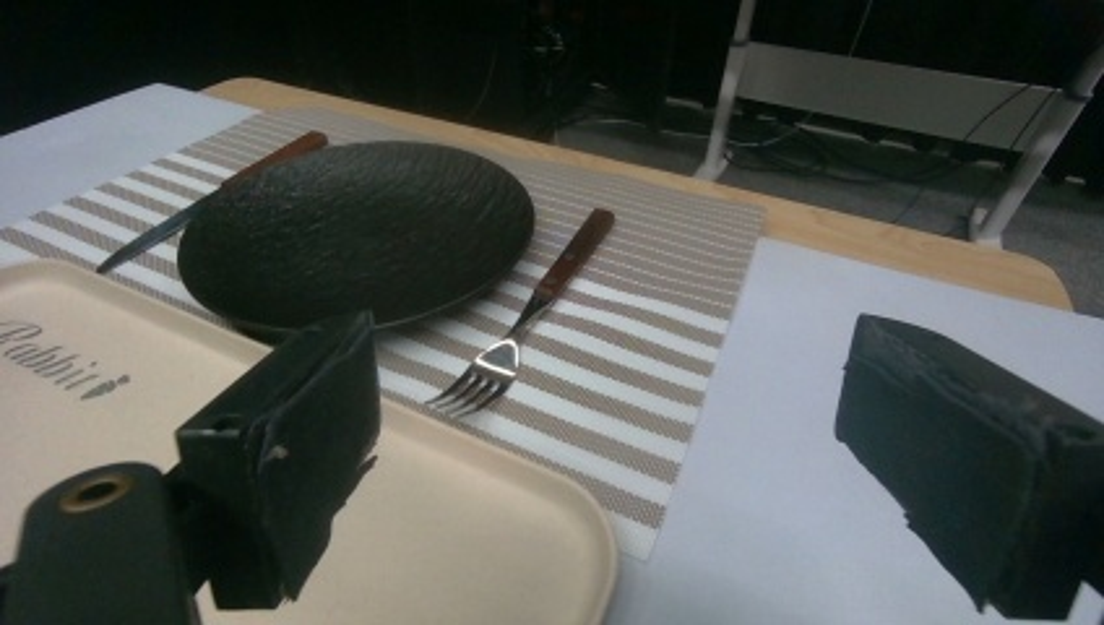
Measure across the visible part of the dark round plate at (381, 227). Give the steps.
True size ≈ 20.1 cm
Edges: (177, 254), (532, 221)
Size in pixels = sqrt((532 - 177)^2 + (254 - 221)^2) = 357 px
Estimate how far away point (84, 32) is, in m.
0.892
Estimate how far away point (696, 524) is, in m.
0.227
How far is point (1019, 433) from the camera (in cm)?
6.3
